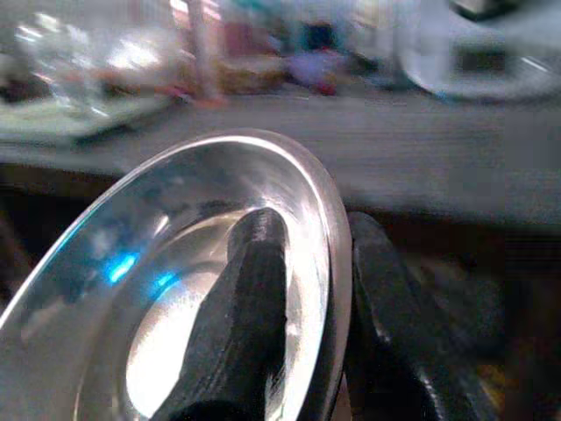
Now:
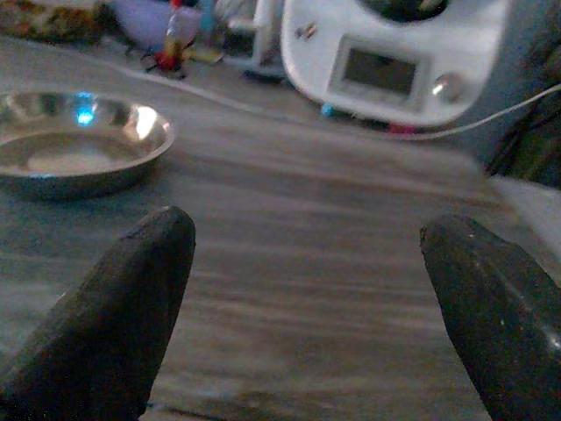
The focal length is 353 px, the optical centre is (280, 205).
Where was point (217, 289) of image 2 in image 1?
[379, 174]
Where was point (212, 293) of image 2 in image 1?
[377, 175]
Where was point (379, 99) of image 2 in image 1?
[484, 82]
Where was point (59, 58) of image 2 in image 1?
[266, 100]
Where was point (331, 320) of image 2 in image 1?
[435, 181]
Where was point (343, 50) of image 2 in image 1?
[453, 55]
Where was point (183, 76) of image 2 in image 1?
[337, 95]
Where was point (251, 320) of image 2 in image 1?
[396, 181]
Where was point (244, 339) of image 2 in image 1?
[393, 186]
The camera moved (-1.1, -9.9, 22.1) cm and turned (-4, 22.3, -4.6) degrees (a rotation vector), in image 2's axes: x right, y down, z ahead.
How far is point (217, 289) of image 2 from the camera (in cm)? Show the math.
In image 1: (379, 174)
Lens distortion: small
Without the rotation = (379, 174) rotated by (4, -22.3, 4.6) degrees = (242, 152)
Disparity in y = 152 - 289 = -137 px
Pixels from centre = 152 - 205 = -53 px
Depth = (focal length * move down - pixels from centre * move ahead) / disparity = (353 * (-9.9) - (-53) * 22.1) / (-137) = (-3494.7 - (-1171.3)) / (-137) = -2323.4 / (-137) = 17.0 cm
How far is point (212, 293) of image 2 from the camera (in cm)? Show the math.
In image 1: (377, 175)
Lens distortion: small
Without the rotation = (377, 175) rotated by (4, -22.3, 4.6) degrees = (240, 153)
Disparity in y = 153 - 293 = -140 px
Pixels from centre = 153 - 205 = -52 px
Depth = (focal length * move down - pixels from centre * move ahead) / disparity = (353 * (-9.9) - (-52) * 22.1) / (-140) = (-3494.7 - (-1149.2)) / (-140) = -2345.5 / (-140) = 16.8 cm
